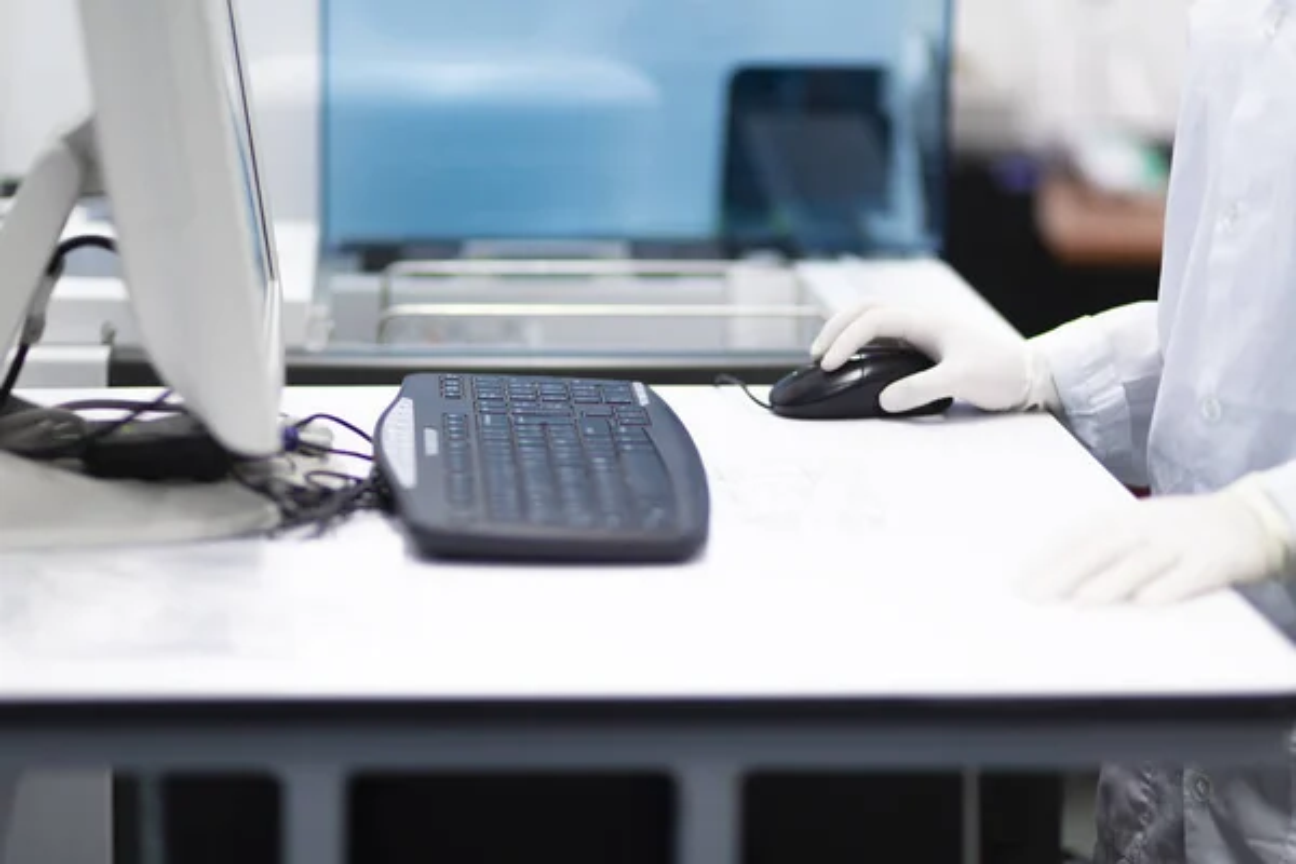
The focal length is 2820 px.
How much distance separates the camera from the black keyboard (metres)? No need to be exact. Tell me briefly. Looks like 1.8 meters.
Not the pixel distance, the real one: how far is the black computer mouse at (852, 385) from the white latex glove at (1167, 549) (metres)? No need to be exact. Tell me briefly. Best guess: 0.4 meters.
